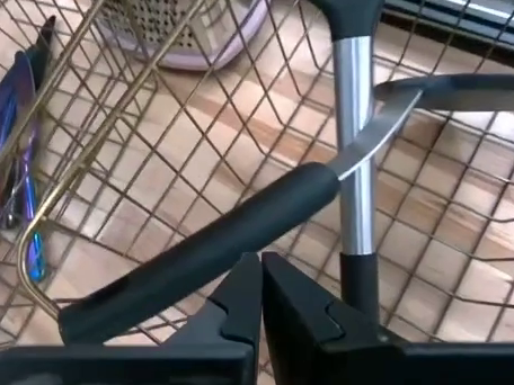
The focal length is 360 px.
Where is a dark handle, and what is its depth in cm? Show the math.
Pixel: (99, 316)
Edge pixels: (63, 339), (335, 175)
Span in the image = √((335 - 63)² + (339 - 175)²) = 318 px
Real span ≈ 10.7 cm
Depth = focal length × real span / span in the image = 360 × 10.7 / 318 = 12.1 cm
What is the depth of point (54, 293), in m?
0.278
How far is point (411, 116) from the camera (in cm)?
26.3
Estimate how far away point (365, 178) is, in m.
0.158
